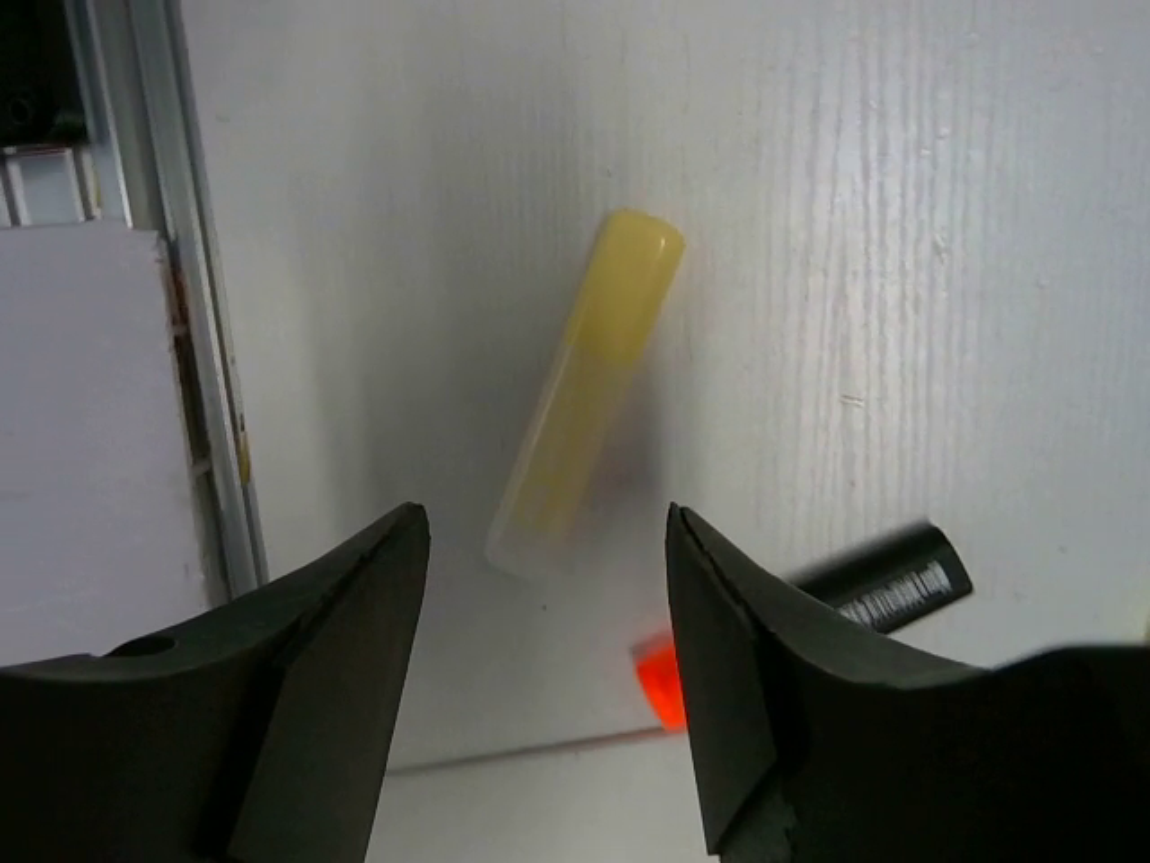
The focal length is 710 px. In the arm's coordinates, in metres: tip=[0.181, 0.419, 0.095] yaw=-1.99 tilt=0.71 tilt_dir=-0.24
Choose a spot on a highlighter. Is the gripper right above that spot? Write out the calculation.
Highlighter: pixel (593, 378)
Where the gripper would land: (591, 451)
Error right in the image ≈ 0.002 m
Error up in the image ≈ 0.023 m
Image right, in the arm's axes = (cos(yaw), sin(yaw)) = (cos(-1.99), sin(-1.99)) = (-0.407, -0.913)
Image up, in the arm's axes = (-sin(yaw), cos(yaw)) = (0.913, -0.407)
Move = error right * image right + error up * image up = 0.002 * (-0.407, -0.913) + 0.023 * (0.913, -0.407) = (0.020, -0.011) m
Target = tip + move = (0.181, 0.419) + (0.020, -0.011) = (0.201, 0.408) m
Distance to move = sqrt(0.020^2 + (-0.011)^2) = 0.023 m
Lined up (within 0.02 m)? 0.023 >= 0.02, so no
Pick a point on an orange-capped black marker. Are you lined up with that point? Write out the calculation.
Orange-capped black marker: pixel (656, 680)
Where the gripper would land: (591, 451)
Error right in the image ≈ 0.022 m
Error up in the image ≈ -0.074 m
Image right, in the arm's axes = (cos(yaw), sin(yaw)) = (cos(-1.99), sin(-1.99)) = (-0.407, -0.913)
Image up, in the arm's axes = (-sin(yaw), cos(yaw)) = (0.913, -0.407)
Move = error right * image right + error up * image up = 0.022 * (-0.407, -0.913) + (-0.074) * (0.913, -0.407) = (-0.077, 0.010) m
Target = tip + move = (0.181, 0.419) + (-0.077, 0.010) = (0.104, 0.429) m
Distance to move = sqrt((-0.077)^2 + 0.010^2) = 0.078 m
Lined up (within 0.02 m)? 0.078 >= 0.02, so no
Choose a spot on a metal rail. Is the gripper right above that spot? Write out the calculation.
Metal rail: pixel (187, 360)
Where the gripper would land: (591, 451)
Error right in the image ≈ -0.146 m
Error up in the image ≈ 0.025 m
Image right, in the arm's axes = (cos(yaw), sin(yaw)) = (cos(-1.99), sin(-1.99)) = (-0.407, -0.913)
Image up, in the arm's axes = (-sin(yaw), cos(yaw)) = (0.913, -0.407)
Move = error right * image right + error up * image up = -0.146 * (-0.407, -0.913) + 0.025 * (0.913, -0.407) = (0.082, 0.123) m
Target = tip + move = (0.181, 0.419) + (0.082, 0.123) = (0.263, 0.542) m
Distance to move = sqrt(0.082^2 + 0.123^2) = 0.148 m
Lined up (within 0.02 m)? 0.148 >= 0.02, so no
